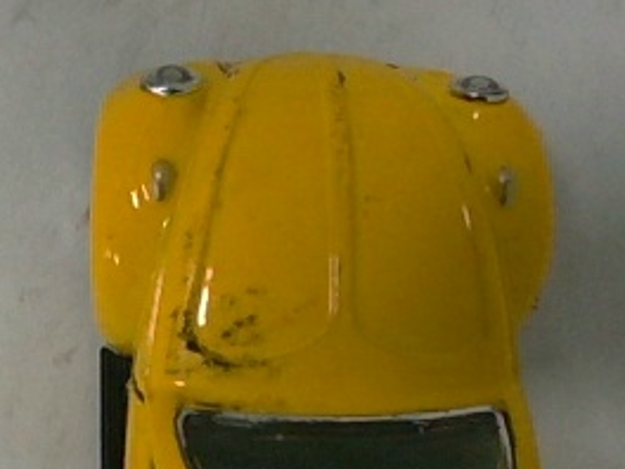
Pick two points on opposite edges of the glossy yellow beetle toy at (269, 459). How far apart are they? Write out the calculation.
Actual span ~ 3.6 cm
Endpoints: (126, 459), (536, 459)
Span in pixels = 536 - 126 = 410 px
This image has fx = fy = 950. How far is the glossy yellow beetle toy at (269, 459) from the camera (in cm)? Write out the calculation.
Depth = focal length * actual span / span in pixels = 950 * 3.6 / 410 = 8.3 cm
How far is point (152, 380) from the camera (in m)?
0.083
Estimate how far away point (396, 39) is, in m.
0.108
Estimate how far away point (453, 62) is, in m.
0.109
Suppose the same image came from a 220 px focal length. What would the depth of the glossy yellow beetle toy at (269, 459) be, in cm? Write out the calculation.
Depth = focal length * actual span / span in pixels = 220 * 3.6 / 410 = 1.9 cm
